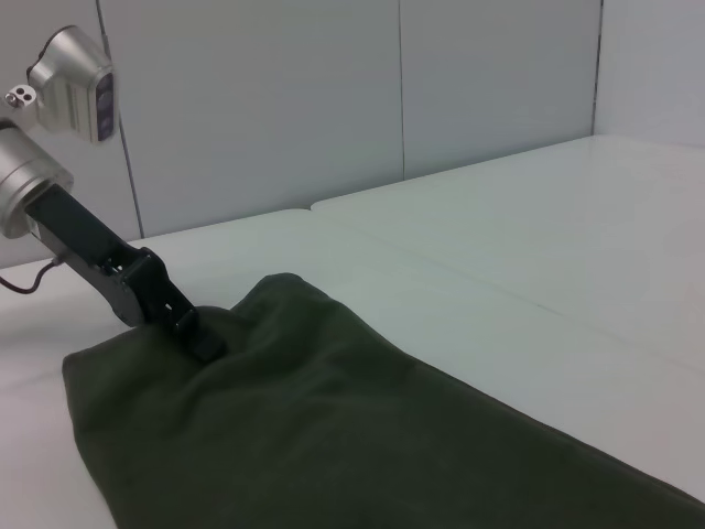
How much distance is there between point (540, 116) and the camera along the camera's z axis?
1.096 metres

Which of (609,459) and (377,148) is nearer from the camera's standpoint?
(609,459)

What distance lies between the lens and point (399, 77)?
3.041 feet

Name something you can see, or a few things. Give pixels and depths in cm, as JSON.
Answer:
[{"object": "shirt", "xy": [332, 431], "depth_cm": 40.6}]

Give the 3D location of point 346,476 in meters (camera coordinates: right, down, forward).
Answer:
(-0.007, 0.115, 0.365)

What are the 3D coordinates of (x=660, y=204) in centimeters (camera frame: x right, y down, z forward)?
(35.4, -7.2, 79.1)

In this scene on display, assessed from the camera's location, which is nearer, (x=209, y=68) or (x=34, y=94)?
(x=34, y=94)

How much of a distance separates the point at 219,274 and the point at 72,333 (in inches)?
6.09

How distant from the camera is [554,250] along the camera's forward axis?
26.47 inches

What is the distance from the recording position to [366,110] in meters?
0.915

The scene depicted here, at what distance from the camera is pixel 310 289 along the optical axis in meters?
0.597

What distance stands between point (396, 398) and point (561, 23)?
32.56 inches

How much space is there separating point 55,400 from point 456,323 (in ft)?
0.980

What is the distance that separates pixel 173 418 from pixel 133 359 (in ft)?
0.295

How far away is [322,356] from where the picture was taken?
492 millimetres

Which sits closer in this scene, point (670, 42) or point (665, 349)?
point (665, 349)

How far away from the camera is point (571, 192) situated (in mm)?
863

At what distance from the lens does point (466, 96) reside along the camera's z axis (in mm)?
1002
